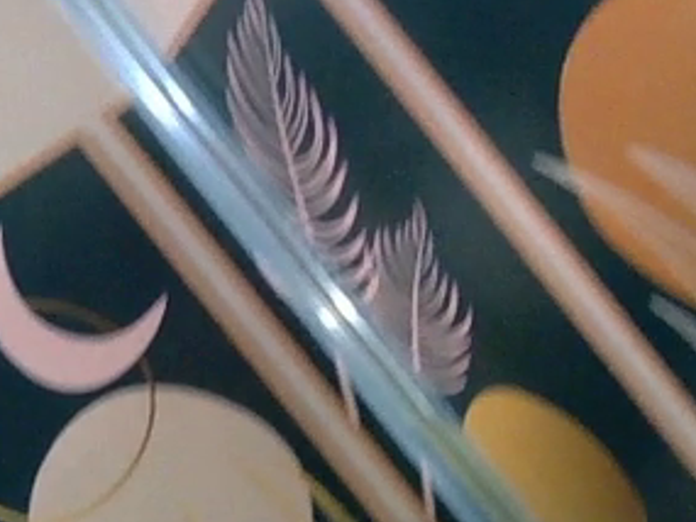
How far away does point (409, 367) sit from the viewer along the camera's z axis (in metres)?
0.911

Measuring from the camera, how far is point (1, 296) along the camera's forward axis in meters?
0.784

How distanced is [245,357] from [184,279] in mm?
90

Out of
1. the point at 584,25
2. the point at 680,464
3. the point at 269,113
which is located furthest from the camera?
the point at 269,113

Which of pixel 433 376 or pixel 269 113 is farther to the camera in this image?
pixel 433 376

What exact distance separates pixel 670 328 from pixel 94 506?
1.517ft

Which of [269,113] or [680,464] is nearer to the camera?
[680,464]

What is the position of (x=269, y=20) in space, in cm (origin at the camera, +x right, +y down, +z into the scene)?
(-6.2, -18.8, 75.4)

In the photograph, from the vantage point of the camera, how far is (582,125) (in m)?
0.619

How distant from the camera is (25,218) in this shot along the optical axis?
0.810 m

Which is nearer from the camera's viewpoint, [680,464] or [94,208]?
[680,464]

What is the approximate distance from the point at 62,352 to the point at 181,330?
111 mm

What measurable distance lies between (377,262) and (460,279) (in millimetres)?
91

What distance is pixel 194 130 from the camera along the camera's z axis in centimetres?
88.4

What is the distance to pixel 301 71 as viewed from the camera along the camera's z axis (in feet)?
2.512

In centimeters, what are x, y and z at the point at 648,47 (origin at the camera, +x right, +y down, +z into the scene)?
(16.1, -11.7, 55.7)

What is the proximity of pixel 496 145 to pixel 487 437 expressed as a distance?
0.329 meters

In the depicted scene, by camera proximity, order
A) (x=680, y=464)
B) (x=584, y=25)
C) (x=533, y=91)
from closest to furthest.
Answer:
(x=584, y=25)
(x=533, y=91)
(x=680, y=464)

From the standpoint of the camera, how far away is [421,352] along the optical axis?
2.922ft

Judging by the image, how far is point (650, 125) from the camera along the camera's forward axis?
0.587 meters

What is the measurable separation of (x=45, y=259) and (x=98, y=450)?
170 mm

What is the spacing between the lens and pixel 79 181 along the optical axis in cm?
84.2

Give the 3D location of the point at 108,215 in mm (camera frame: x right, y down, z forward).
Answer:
(-215, -41, 847)
